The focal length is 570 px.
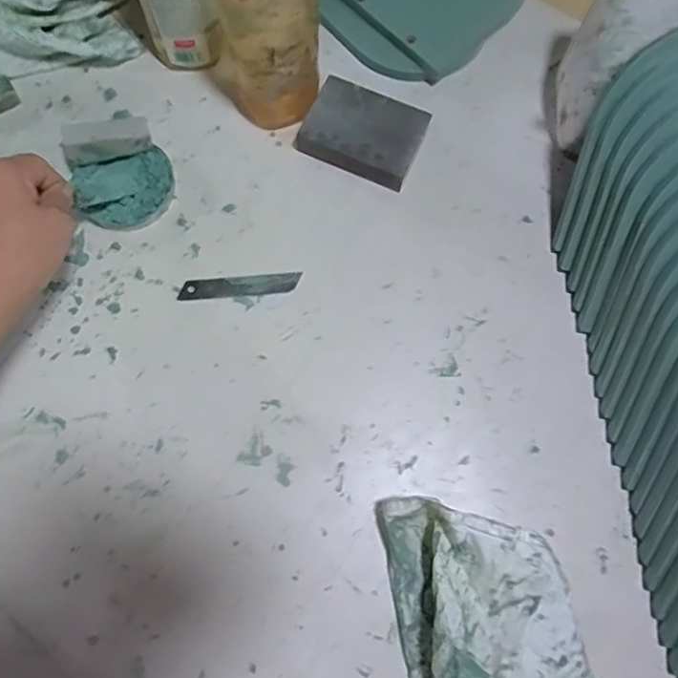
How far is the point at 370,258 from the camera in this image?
19.12 inches

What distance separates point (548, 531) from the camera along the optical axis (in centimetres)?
43.3

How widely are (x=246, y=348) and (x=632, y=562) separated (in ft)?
1.085

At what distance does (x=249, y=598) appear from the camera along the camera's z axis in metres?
0.411

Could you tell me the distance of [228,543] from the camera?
0.421 meters

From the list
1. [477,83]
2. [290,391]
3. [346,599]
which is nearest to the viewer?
[346,599]

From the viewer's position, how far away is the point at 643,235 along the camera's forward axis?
16.25 inches

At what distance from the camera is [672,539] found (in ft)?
1.299

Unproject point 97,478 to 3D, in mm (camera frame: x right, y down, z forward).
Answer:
(-184, 107, 430)

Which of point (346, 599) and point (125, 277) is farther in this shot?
point (125, 277)

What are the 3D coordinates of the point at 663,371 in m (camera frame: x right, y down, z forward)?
(0.221, 0.023, 0.398)

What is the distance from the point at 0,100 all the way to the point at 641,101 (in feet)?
1.734

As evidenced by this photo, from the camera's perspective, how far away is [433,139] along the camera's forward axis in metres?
0.522

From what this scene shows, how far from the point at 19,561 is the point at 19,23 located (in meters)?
0.453

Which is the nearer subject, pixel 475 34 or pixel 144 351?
pixel 144 351

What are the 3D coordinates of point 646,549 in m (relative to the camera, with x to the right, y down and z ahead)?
(0.222, 0.152, 0.419)

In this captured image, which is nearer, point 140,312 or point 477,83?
point 140,312

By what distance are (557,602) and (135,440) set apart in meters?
0.320

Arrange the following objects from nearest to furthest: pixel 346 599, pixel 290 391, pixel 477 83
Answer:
pixel 346 599 → pixel 290 391 → pixel 477 83

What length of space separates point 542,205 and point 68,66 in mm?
453

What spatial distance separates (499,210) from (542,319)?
0.103 m

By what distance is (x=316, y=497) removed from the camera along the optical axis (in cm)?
43.1

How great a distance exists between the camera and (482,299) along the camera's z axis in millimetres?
476
